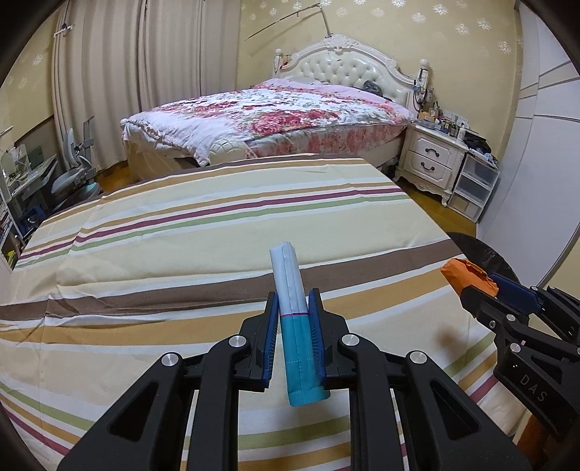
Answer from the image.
Question: how far is it the striped cloth seen at (181,254) to the point at (289,185)
Use a full sentence.
Answer: The segment joining the striped cloth seen at (181,254) and the point at (289,185) has a length of 7.3 inches.

Question: Depth reading at the flat white-and-teal packet seen at (294,319)? Use a full sentence.
Answer: The photo places the flat white-and-teal packet seen at (294,319) at a depth of 4.4 inches.

Question: Distance of the striped cloth seen at (181,254) from the lens? Use a full sentence.
Answer: From where the picture was taken, the striped cloth seen at (181,254) is about 8.6 inches away.

Question: How far does the point at (471,263) lie from the point of view of this shot? Use a full sentence.
Answer: The point at (471,263) has a depth from the camera of 5.0 inches.

Question: Give the depth of the point at (342,350) relative to the camera. Use a full sentence.
Answer: Measured from the camera, the point at (342,350) is 3.0 inches away.

Question: From where the camera stands, is the point at (260,90) or the point at (149,319) closer? Use a full sentence.
Answer: Comparing how far the point at (260,90) and the point at (149,319) are from the camera, the nearer is the point at (149,319).

